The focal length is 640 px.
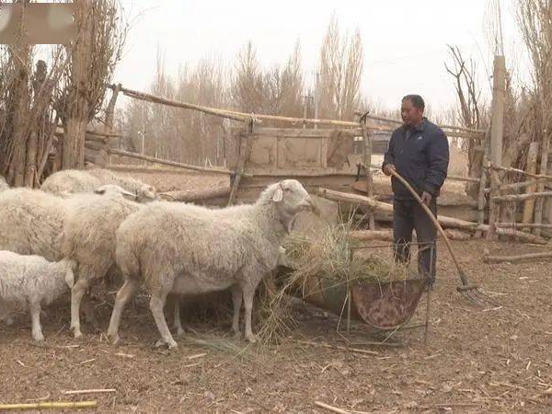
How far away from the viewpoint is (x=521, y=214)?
38.4ft

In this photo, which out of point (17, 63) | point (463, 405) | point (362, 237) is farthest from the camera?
point (362, 237)

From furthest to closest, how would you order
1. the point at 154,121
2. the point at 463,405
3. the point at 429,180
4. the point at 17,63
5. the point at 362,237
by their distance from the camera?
the point at 154,121 → the point at 362,237 → the point at 17,63 → the point at 429,180 → the point at 463,405

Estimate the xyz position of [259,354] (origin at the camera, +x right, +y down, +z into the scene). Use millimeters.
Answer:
(-125, 1145, 4971)

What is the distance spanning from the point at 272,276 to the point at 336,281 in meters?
0.73

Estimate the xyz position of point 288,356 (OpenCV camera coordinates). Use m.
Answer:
(0.10, 1.16, 5.00)

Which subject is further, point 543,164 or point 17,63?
point 543,164

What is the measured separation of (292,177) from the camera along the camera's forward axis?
1075cm

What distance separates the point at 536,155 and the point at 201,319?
784 cm

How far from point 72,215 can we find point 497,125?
794 cm

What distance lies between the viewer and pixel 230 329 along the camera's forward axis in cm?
564

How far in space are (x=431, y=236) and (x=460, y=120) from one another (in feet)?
24.6

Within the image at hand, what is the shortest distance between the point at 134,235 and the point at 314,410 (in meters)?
1.98

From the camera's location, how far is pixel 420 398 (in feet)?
14.2

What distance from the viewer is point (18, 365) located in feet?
15.1

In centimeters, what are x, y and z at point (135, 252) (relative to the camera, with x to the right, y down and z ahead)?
(-111, 36, 505)

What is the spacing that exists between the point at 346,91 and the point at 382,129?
45.6ft

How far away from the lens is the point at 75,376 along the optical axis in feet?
14.6

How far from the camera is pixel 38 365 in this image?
463 centimetres

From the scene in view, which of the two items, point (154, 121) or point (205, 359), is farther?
point (154, 121)

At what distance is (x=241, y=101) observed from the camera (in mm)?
23128

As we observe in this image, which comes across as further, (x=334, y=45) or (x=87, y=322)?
(x=334, y=45)

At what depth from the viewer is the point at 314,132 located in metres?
10.7
